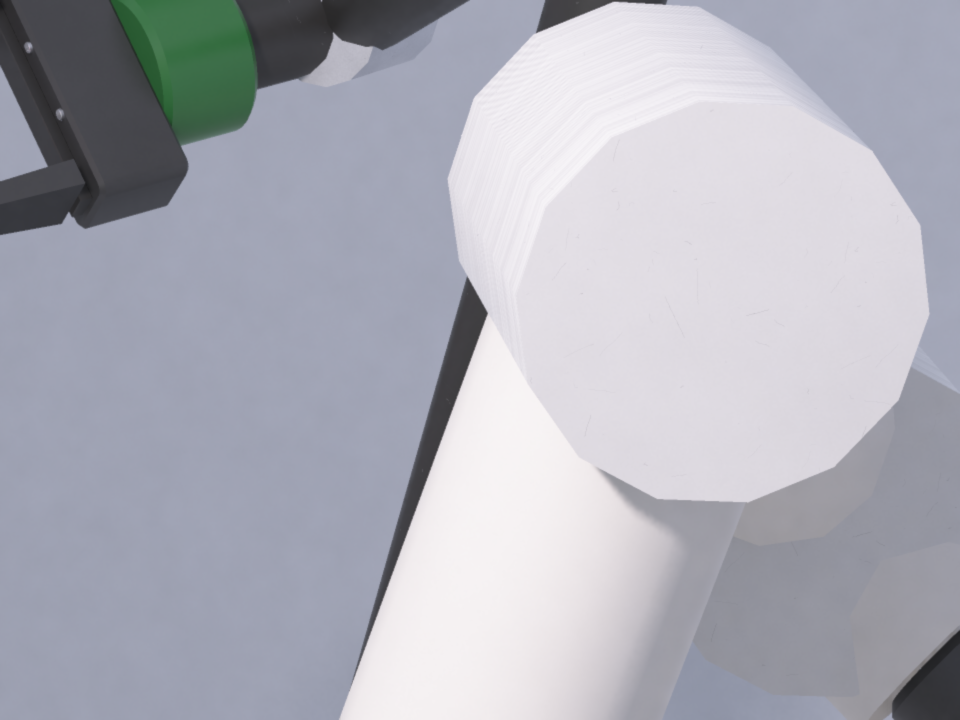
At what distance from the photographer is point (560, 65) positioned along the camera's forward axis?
1.071 meters

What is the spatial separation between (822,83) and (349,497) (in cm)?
57.2

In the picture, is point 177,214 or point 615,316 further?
point 177,214

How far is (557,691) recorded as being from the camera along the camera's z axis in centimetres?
105.9

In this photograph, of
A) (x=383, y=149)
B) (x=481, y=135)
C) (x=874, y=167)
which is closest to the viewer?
(x=874, y=167)

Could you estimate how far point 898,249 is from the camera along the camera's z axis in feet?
3.351

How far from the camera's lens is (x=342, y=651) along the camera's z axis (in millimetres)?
3788

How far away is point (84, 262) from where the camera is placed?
12.317ft

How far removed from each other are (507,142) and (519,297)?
0.064 m

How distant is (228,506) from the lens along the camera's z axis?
378.0cm

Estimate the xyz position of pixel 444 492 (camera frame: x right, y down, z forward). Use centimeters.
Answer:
(-0.9, 3.4, 107.0)

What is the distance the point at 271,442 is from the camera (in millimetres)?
3754

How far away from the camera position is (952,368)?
3586 millimetres

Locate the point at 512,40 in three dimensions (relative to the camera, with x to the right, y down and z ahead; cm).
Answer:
(2.8, -27.2, 360.7)

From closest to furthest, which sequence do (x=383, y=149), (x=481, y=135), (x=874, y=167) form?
(x=874, y=167) → (x=481, y=135) → (x=383, y=149)

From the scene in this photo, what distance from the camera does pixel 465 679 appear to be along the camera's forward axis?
1061 mm

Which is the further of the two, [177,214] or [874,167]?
[177,214]

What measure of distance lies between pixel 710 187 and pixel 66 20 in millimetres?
863

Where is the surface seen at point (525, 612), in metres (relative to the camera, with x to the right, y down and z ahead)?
(0.011, 0.063, 1.055)

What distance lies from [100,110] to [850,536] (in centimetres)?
71.8

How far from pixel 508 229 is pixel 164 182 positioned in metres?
0.803

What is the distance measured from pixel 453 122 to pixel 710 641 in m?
2.482
